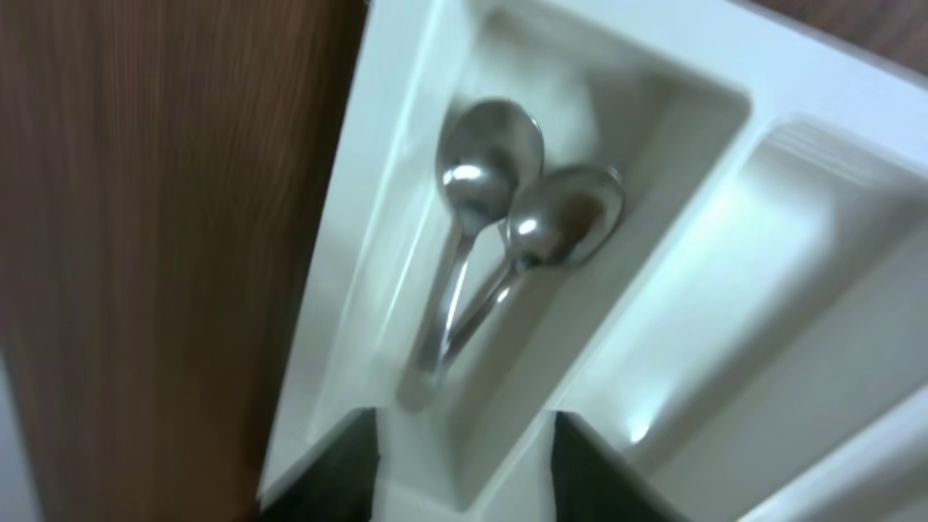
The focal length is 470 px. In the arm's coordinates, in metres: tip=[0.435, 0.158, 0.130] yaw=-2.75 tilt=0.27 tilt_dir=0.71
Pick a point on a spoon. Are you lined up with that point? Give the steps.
Spoon: pixel (566, 212)
Where the gripper would land: (535, 206)
Offset right in the picture ≈ 0.013 m
Offset up in the picture ≈ 0.000 m
Picture right, in the arm's axes = (cos(yaw), sin(yaw)) = (cos(-2.75), sin(-2.75)) = (-0.924, -0.382)
Picture up, in the arm's axes = (-sin(yaw), cos(yaw)) = (0.382, -0.924)
Move = offset right · picture right + offset up · picture up = 0.013 · (-0.924, -0.382) + 0.000 · (0.382, -0.924) = (-0.012, -0.005) m
Goal = tip + move = (0.435, 0.158) + (-0.012, -0.005) = (0.423, 0.153) m
Distance to move = √((-0.012)² + (-0.005)²) = 0.013 m
Lined up (within 0.02 m)? 0.013 < 0.02, so yes
